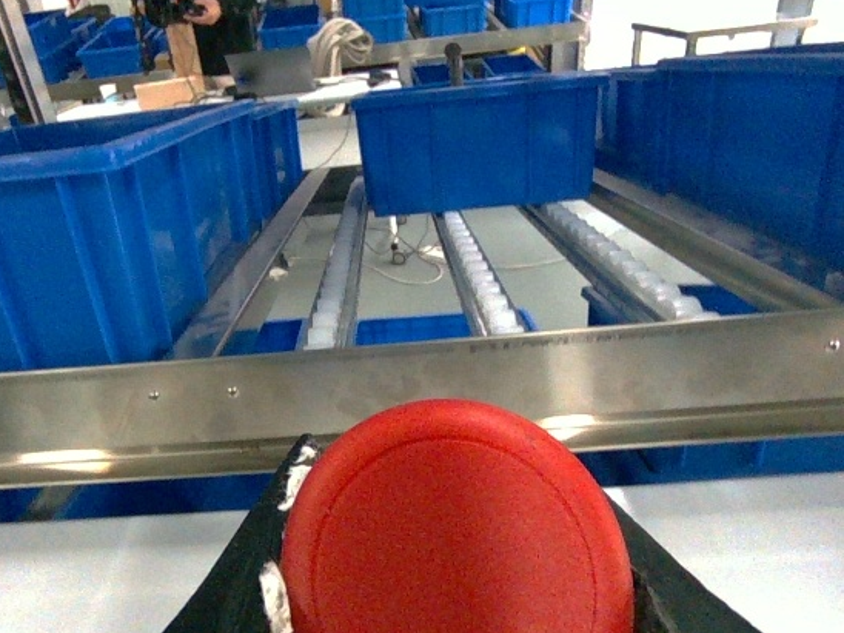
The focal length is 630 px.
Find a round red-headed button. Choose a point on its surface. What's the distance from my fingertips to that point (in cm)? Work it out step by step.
Where the fingertips would meet: pixel (418, 460), depth ~ 10.0 cm
Round red-headed button: pixel (458, 539), depth ~ 6.7 cm
Forward = object depth - fingertip depth = 6.7 - 10.0 = -3.3 cm
Right of the fingertips ~ 0.1 cm
Down from the fingertips ~ 0.1 cm
Total distance = sqrt(forward**2 + right**2 + down**2) = sqrt((-3.3)**2 + 0.1**2 + 0.1**2) = 3.3 cm
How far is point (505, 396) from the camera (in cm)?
44.2
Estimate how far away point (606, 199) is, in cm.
84.4
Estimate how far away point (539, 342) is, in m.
0.42
